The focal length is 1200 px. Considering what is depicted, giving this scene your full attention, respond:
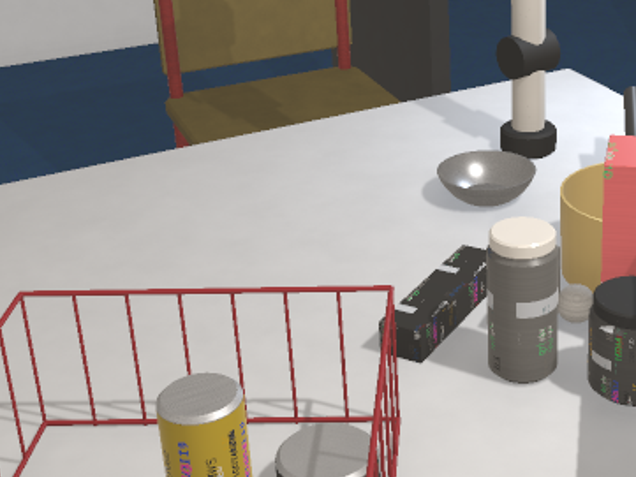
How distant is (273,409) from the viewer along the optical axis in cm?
112.7

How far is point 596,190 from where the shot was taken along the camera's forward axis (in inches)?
52.95

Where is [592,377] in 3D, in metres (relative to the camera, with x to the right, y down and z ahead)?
(0.252, 0.128, 1.096)

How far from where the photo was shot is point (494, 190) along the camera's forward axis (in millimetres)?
1428

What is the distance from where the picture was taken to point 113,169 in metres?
1.662

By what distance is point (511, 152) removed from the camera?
159.8cm

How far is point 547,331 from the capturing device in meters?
1.103

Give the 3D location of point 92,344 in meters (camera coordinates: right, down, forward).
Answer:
(-0.226, 0.106, 1.257)

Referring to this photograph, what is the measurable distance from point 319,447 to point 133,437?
0.192m

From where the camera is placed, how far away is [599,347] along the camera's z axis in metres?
1.071

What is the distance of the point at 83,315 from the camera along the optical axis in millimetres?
1310

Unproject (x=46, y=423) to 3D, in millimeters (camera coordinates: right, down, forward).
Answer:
(-243, 166, 1131)

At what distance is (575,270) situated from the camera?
49.87 inches
